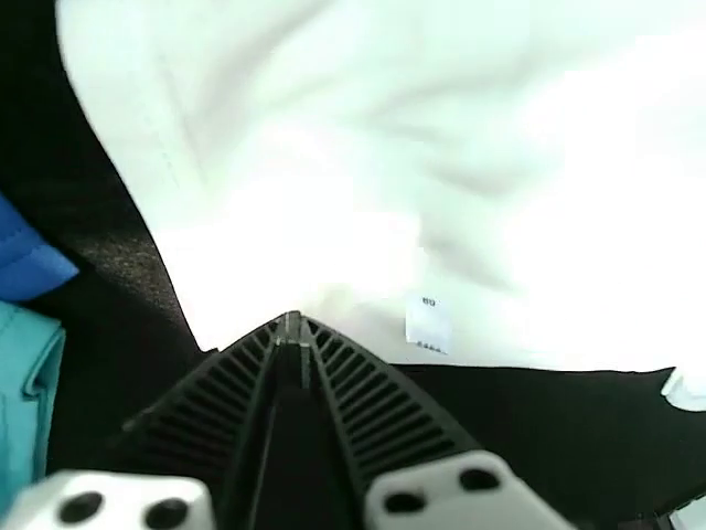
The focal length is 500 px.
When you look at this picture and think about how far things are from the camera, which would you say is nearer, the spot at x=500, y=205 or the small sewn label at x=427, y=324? Closer: the spot at x=500, y=205
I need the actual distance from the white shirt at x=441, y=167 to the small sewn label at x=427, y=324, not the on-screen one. I'd say 62 mm.
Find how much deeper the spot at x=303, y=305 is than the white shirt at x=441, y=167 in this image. Something like 26 mm.
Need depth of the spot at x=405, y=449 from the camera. Close to 85 mm.
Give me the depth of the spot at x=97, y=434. Maybe 208 mm.
